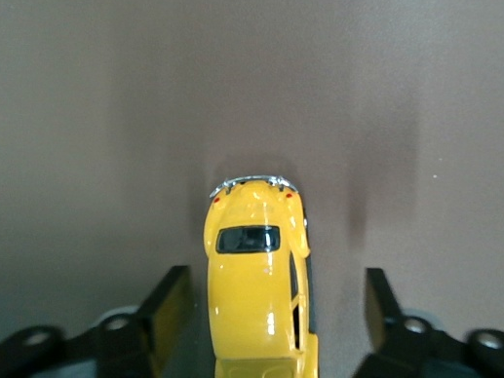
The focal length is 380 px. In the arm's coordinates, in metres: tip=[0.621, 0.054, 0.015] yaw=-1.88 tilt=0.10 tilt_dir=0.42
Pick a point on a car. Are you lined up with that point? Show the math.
Car: at (256, 285)
Going straight down, the gripper lands at: (280, 282)
Error right in the picture ≈ -0.008 m
Error up in the picture ≈ 0.004 m
Picture right, in the arm's axes = (cos(yaw), sin(yaw)) = (cos(-1.88), sin(-1.88)) = (-0.304, -0.953)
Picture up, in the arm's axes = (-sin(yaw), cos(yaw)) = (0.953, -0.304)
Move = error right × picture right + error up × picture up = -0.008 × (-0.304, -0.953) + 0.004 × (0.953, -0.304) = (0.006, 0.006) m
New position = tip + move = (0.621, 0.054) + (0.006, 0.006) = (0.627, 0.060) m
Length of the move = √(0.006² + 0.006²) = 0.008 m
Lined up (within 0.02 m)? 0.008 < 0.02, so yes
